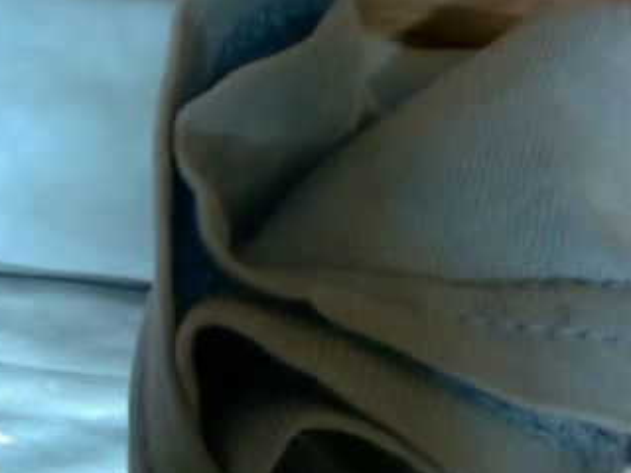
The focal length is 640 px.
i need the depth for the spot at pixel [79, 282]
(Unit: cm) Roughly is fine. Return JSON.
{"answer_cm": 15}
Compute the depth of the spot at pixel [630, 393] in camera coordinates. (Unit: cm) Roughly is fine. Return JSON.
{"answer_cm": 13}
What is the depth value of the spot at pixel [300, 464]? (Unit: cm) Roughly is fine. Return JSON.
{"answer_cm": 9}
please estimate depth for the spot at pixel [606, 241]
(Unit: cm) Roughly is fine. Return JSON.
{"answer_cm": 13}
